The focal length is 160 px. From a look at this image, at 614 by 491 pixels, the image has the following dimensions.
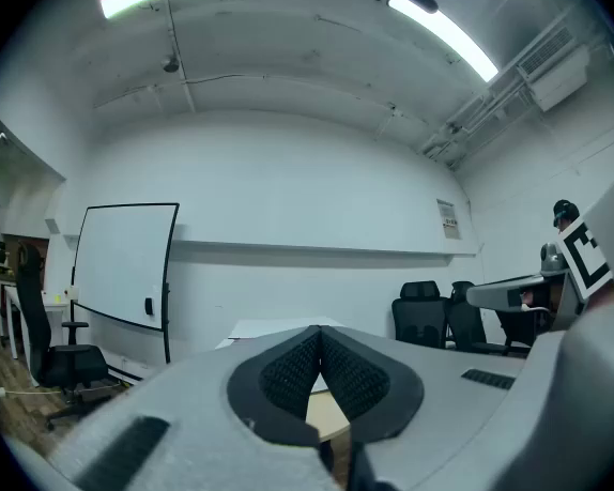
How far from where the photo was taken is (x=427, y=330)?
984 millimetres

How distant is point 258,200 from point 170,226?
699mm

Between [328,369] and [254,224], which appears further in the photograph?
[254,224]

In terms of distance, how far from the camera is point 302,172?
142.9cm

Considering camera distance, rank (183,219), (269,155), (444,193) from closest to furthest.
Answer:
1. (183,219)
2. (269,155)
3. (444,193)

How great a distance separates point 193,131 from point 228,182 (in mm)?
938

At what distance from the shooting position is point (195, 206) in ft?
3.924

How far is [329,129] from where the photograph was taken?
1662mm

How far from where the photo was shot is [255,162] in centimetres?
138.3

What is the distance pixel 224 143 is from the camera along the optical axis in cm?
139.0

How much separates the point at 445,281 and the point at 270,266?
6.599 ft

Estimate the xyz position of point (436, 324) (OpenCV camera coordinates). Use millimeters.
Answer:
(992, 614, 946)

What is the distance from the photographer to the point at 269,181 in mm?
1353

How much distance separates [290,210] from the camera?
4.317ft

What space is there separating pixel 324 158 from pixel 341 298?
1.365 metres

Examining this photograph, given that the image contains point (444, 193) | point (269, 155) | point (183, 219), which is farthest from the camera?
point (444, 193)

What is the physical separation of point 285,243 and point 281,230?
0.107m

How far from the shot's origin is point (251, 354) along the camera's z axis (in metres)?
0.070

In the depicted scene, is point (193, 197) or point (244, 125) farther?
point (244, 125)

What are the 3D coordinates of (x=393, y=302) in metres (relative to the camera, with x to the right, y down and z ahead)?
(0.769, 0.512, 1.287)

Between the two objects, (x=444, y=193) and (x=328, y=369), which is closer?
(x=328, y=369)

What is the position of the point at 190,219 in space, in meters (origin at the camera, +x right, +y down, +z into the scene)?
(-0.948, -0.210, 1.167)

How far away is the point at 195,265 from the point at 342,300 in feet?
4.239
